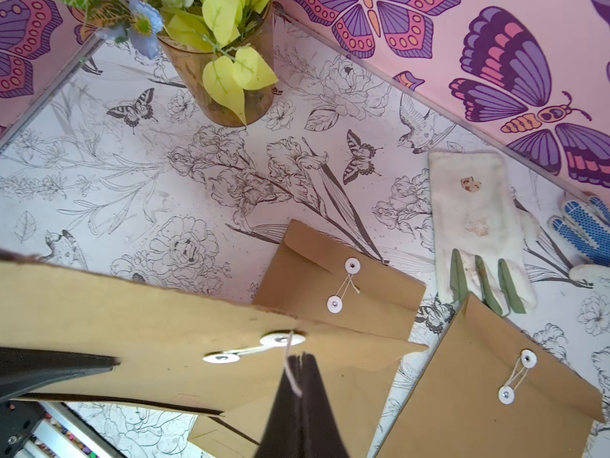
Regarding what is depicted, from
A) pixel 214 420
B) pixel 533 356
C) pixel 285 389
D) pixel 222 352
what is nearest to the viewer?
pixel 285 389

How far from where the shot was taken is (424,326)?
0.41 meters

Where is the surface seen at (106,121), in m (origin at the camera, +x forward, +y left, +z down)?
(0.447, 0.354, -0.178)

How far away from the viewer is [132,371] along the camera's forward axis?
0.18 metres

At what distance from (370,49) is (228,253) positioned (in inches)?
17.16

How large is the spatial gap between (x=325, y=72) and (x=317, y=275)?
0.35 m

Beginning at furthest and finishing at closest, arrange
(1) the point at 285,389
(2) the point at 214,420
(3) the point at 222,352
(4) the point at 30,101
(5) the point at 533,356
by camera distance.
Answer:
(4) the point at 30,101, (5) the point at 533,356, (2) the point at 214,420, (3) the point at 222,352, (1) the point at 285,389

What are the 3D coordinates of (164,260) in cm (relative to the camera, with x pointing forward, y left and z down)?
(41.2, 22.7, 4.8)

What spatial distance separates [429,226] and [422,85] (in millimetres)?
251

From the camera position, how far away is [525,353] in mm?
402

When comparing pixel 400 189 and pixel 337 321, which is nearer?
pixel 337 321

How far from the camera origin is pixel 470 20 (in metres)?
0.36

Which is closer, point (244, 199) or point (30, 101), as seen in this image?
point (244, 199)

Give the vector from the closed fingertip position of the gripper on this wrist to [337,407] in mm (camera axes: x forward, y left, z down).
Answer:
(291, -49, 197)

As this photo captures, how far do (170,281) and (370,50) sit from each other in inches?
20.57

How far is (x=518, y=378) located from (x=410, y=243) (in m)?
0.24

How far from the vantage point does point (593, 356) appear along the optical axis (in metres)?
0.42

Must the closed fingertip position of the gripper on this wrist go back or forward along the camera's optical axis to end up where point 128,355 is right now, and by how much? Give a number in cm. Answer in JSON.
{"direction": "forward", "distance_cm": 5.1}

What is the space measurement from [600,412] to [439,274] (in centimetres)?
29.2

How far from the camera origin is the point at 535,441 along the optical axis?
1.274 ft

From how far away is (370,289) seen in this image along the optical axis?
1.363ft

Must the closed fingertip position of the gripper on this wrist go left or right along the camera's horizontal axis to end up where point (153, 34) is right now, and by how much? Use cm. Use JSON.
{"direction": "left", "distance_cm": 16.7}

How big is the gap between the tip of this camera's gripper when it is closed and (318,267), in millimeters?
324

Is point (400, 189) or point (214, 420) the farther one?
point (400, 189)

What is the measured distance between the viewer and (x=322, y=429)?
64mm

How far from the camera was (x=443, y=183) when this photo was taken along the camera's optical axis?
0.45 metres

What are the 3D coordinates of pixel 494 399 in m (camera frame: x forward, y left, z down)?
(0.395, -0.284, 0.237)
